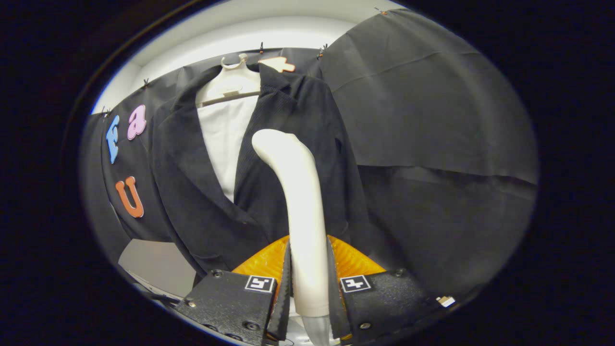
Q1. Could you estimate how far the dark jacket near (192, 192) is from the camera?
[a] 15.4 inches
[b] 2.0 inches
[c] 3.9 inches
[d] 7.8 inches
A1. d

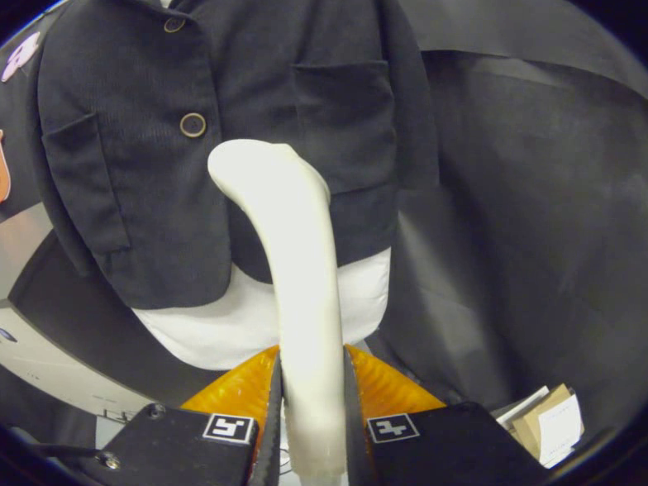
Q2. Could you estimate how far the dark corduroy jacket near (212, 131) is from the camera?
[a] 7.4 inches
[b] 3.4 inches
[c] 10.9 inches
[d] 5.0 inches
A2. a

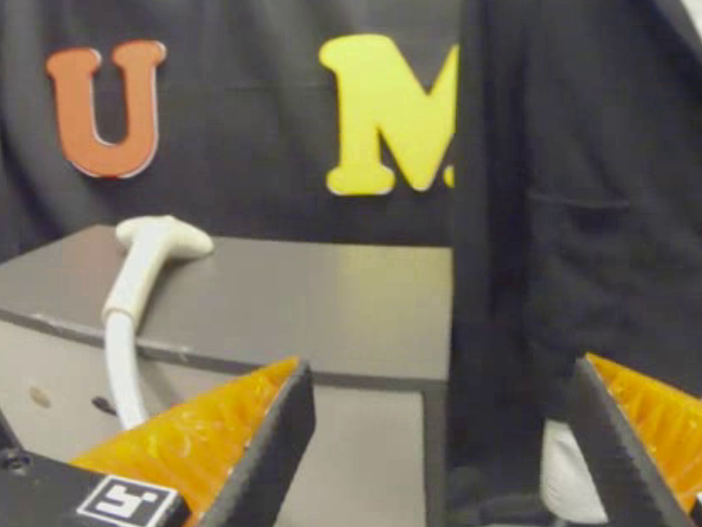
Q3. Could you estimate how far pixel (392, 102) is from the camera?
[a] 35.2 inches
[b] 73.5 inches
[c] 153.3 inches
A3. a

